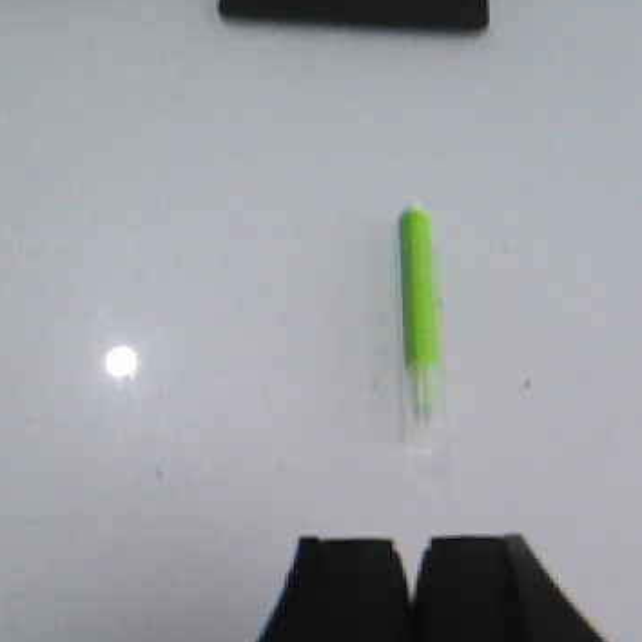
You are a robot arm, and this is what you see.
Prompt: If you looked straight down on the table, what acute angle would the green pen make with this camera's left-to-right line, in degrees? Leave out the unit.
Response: 89

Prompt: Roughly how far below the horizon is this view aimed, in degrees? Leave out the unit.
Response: 56

